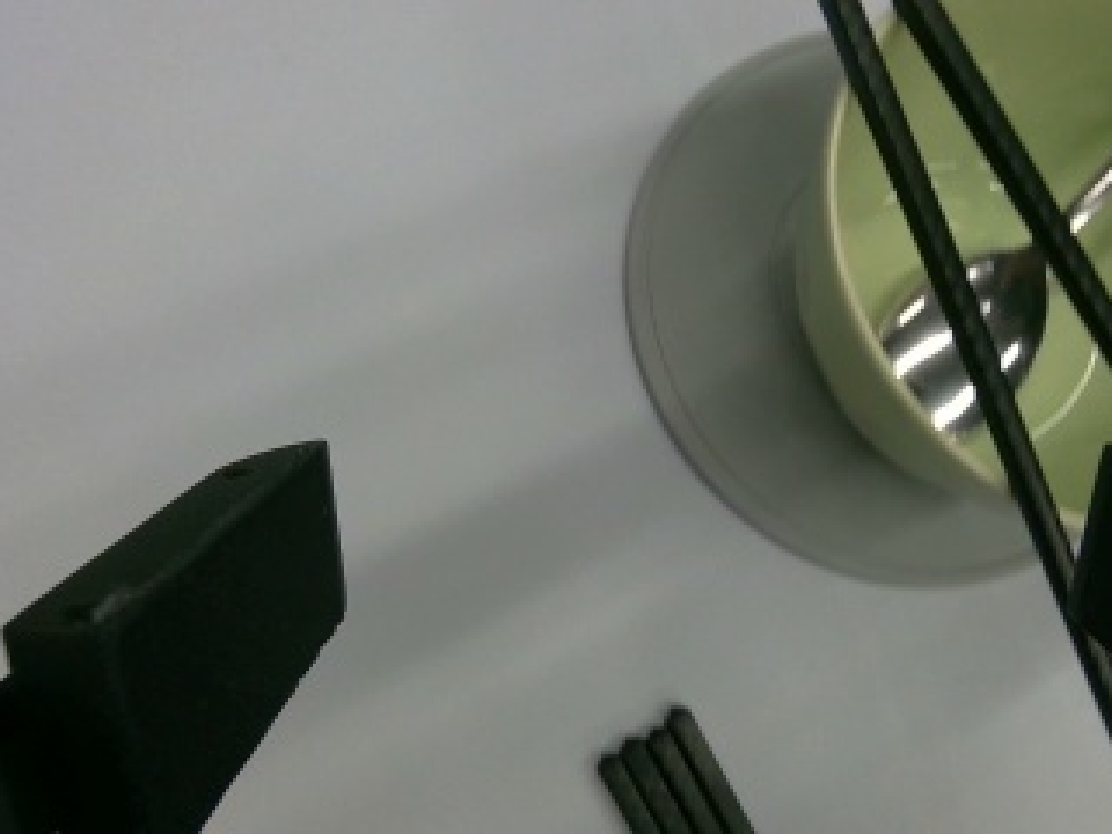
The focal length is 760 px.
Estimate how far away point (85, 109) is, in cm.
18.6
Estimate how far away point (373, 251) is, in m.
0.191
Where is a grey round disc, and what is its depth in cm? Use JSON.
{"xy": [769, 443], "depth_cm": 19.2}
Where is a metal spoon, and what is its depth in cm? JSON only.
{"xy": [1006, 272], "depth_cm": 17.7}
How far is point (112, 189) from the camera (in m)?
0.184
